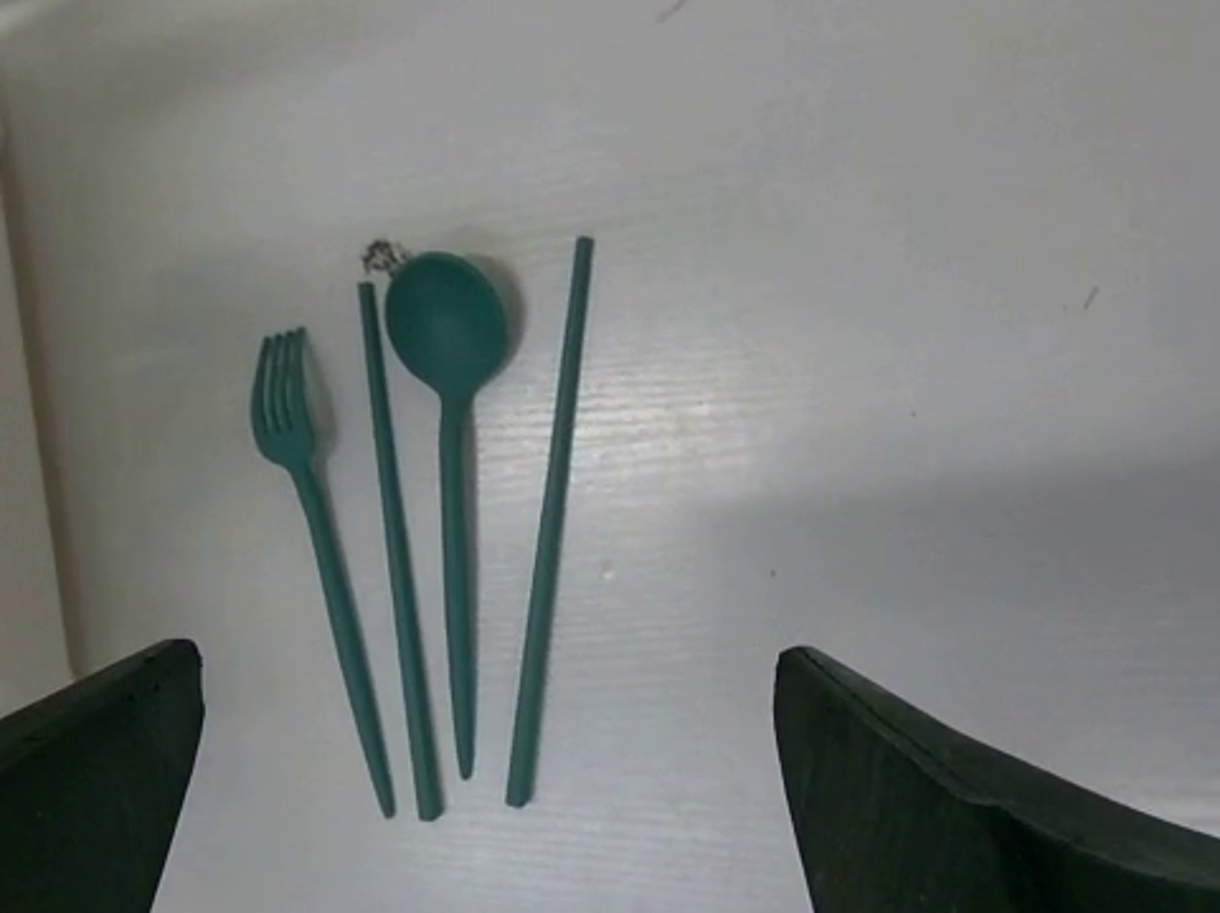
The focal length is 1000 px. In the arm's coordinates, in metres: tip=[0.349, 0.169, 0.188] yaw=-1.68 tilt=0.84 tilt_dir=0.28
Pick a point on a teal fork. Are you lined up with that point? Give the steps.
Teal fork: at (282, 427)
Going straight down, the gripper lands at: (726, 544)
Gap right in the image ≈ -0.151 m
Gap up in the image ≈ 0.036 m
Image right, in the arm's axes = (cos(yaw), sin(yaw)) = (cos(-1.68), sin(-1.68)) = (-0.109, -0.994)
Image up, in the arm's axes = (-sin(yaw), cos(yaw)) = (0.994, -0.109)
Move = gap right × image right + gap up × image up = -0.151 × (-0.109, -0.994) + 0.036 × (0.994, -0.109) = (0.052, 0.146) m
New position = tip + move = (0.349, 0.169) + (0.052, 0.146) = (0.401, 0.315) m
Distance to move = √(0.052² + 0.146²) = 0.155 m
Lined up (within 0.02 m)? 0.155 ≥ 0.02, so no
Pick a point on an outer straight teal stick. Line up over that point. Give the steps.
Outer straight teal stick: at (546, 554)
Going straight down, the gripper lands at: (726, 544)
Gap right in the image ≈ -0.058 m
Gap up in the image ≈ -0.005 m
Image right, in the arm's axes = (cos(yaw), sin(yaw)) = (cos(-1.68), sin(-1.68)) = (-0.109, -0.994)
Image up, in the arm's axes = (-sin(yaw), cos(yaw)) = (0.994, -0.109)
Move = gap right × image right + gap up × image up = -0.058 × (-0.109, -0.994) + (-0.005) × (0.994, -0.109) = (0.001, 0.058) m
New position = tip + move = (0.349, 0.169) + (0.001, 0.058) = (0.350, 0.227) m
Distance to move = √(0.001² + 0.058²) = 0.058 m
Lined up before the move (within 0.02 m)? 0.058 ≥ 0.02, so no
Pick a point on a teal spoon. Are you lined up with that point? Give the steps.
Teal spoon: at (445, 313)
Going straight down, the gripper lands at: (726, 544)
Gap right in the image ≈ -0.087 m
Gap up in the image ≈ 0.072 m
Image right, in the arm's axes = (cos(yaw), sin(yaw)) = (cos(-1.68), sin(-1.68)) = (-0.109, -0.994)
Image up, in the arm's axes = (-sin(yaw), cos(yaw)) = (0.994, -0.109)
Move = gap right × image right + gap up × image up = -0.087 × (-0.109, -0.994) + 0.072 × (0.994, -0.109) = (0.081, 0.079) m
New position = tip + move = (0.349, 0.169) + (0.081, 0.079) = (0.430, 0.248) m
Distance to move = √(0.081² + 0.079²) = 0.113 m
Lined up (within 0.02 m)? 0.113 ≥ 0.02, so no
